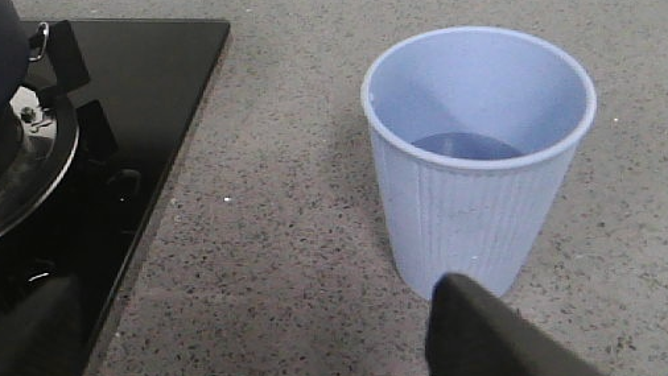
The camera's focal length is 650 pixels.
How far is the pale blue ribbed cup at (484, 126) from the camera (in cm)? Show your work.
Real span: about 11.1 cm
Endpoints: (464, 27), (515, 278)
Span in the image = sqrt((515 - 464)^2 + (278 - 27)^2) = 256 px
Depth = focal length * real span / span in the image = 650 * 11.1 / 256 = 28.2 cm
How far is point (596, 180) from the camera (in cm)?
34.0
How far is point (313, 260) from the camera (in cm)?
32.6
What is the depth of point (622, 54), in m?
0.408
